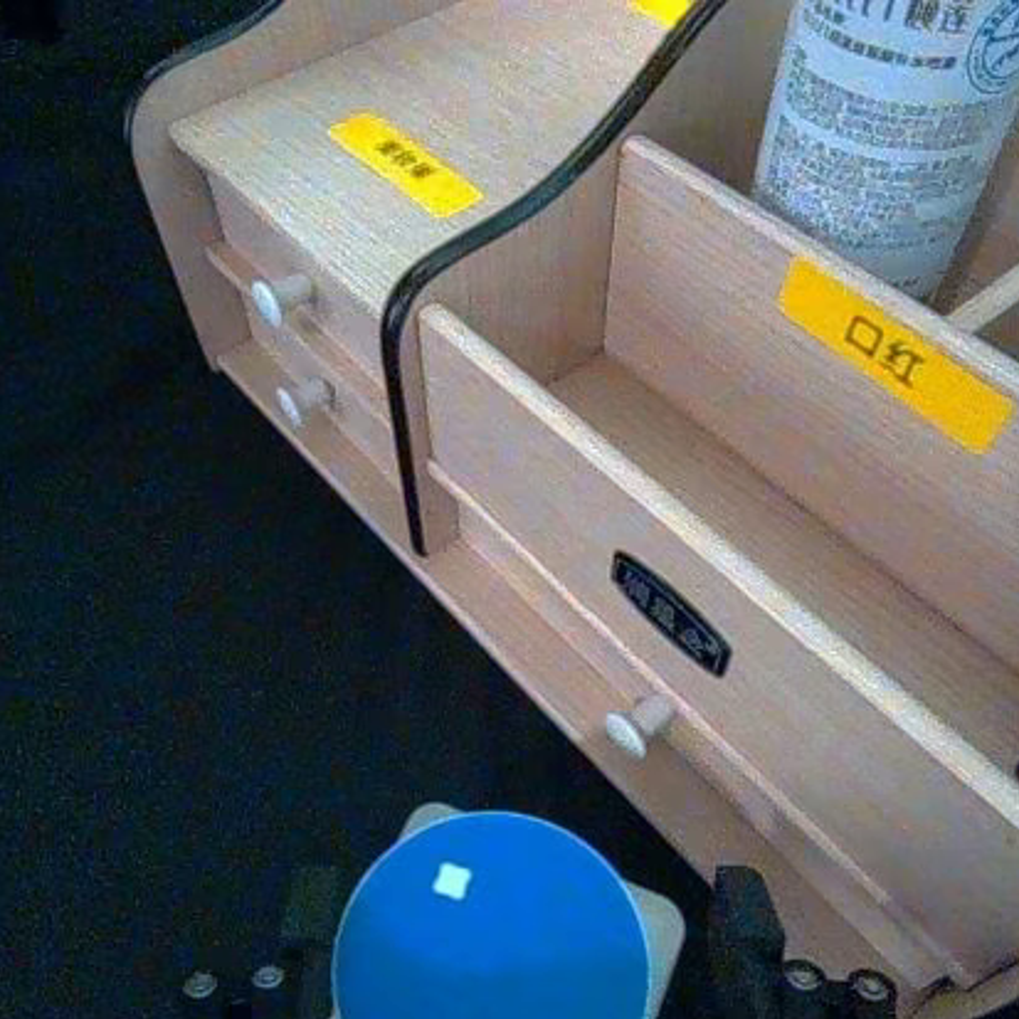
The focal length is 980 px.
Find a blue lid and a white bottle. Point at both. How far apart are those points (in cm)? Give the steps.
Blue lid: at (492, 948), depth: about 16.4 cm
White bottle: at (896, 92), depth: about 16.4 cm
Offset in the image plane: about 16.1 cm
Depth offset = 16.4 - 16.4 = 0.0 cm
Total distance = sqrt(offset in the image plane^2 + depth offset^2) = sqrt(16.1^2 + 0.0^2) = 16.1 cm
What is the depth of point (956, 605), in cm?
20.2
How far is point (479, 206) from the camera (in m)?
0.231
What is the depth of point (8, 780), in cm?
24.1
